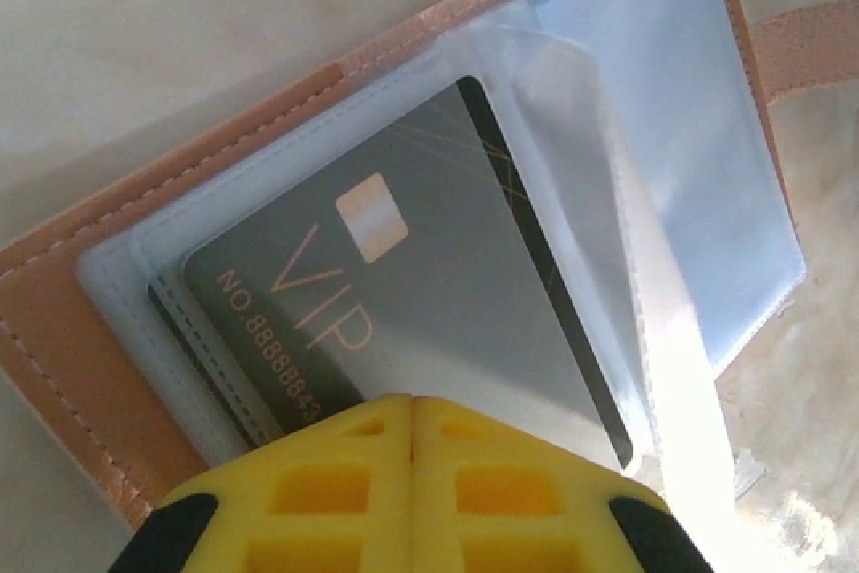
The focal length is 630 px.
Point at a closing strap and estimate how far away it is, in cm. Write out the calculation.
Location: (851, 18)
Opposite edges: (839, 0), (854, 79)
Size in the image = √((854 - 839)² + (79 - 0)²) = 80 px
Physical size ≈ 2.0 cm
Depth = focal length · physical size / size in the image = 630 · 2.0 / 80 = 15.8 cm
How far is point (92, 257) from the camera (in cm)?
7.6
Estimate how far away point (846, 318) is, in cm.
19.8
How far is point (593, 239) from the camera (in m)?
0.117
